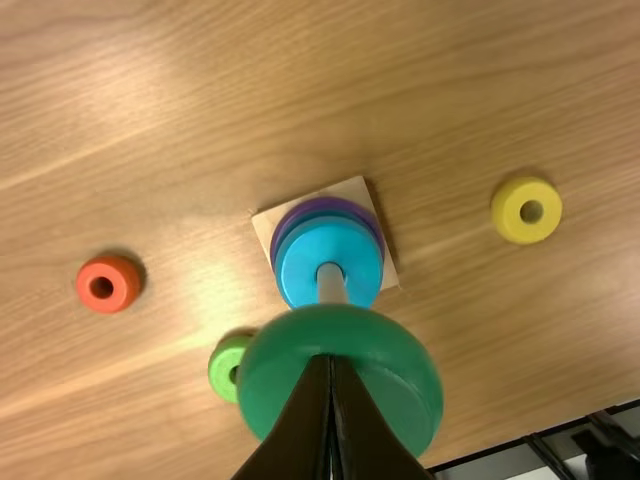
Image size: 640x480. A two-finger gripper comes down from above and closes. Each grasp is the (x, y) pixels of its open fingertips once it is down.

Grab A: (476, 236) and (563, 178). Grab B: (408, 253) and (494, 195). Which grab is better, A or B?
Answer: A

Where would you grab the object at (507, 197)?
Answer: [[505, 254], [533, 162]]

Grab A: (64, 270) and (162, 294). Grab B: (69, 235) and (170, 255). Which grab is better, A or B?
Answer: A

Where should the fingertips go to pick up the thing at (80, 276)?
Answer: [[87, 245], [138, 316]]

